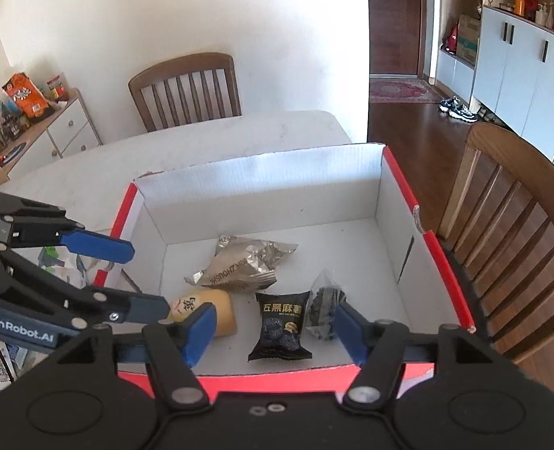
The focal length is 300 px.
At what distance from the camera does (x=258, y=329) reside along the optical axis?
0.287 m

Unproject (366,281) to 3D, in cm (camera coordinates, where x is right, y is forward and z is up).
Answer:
(9.7, 31.0, -6.1)

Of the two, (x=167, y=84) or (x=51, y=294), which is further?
(x=167, y=84)

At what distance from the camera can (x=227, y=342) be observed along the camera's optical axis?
0.913ft

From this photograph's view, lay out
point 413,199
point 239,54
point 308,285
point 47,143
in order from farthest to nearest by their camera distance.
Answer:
point 239,54, point 47,143, point 308,285, point 413,199

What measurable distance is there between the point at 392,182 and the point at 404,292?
0.111m

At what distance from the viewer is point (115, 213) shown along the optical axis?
44.9 centimetres

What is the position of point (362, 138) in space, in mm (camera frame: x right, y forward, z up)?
(417, 1397, 429)

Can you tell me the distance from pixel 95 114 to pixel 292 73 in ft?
3.075

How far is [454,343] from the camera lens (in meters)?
0.073

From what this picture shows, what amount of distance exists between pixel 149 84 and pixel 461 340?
4.287ft

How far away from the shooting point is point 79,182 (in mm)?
544

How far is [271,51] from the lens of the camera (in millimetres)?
1085

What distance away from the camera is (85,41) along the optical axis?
91.2 cm

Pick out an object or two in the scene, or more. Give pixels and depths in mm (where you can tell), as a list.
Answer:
- black snack packet (282, 326): 252 mm
- white cardboard box (264, 173): 315 mm
- table (1, 189)
- silver snack packet (243, 266): 288 mm
- yellow toy (219, 310)

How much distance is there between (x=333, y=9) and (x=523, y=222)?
1015mm

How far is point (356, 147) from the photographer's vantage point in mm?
296

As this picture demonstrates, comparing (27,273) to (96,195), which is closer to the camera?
(27,273)
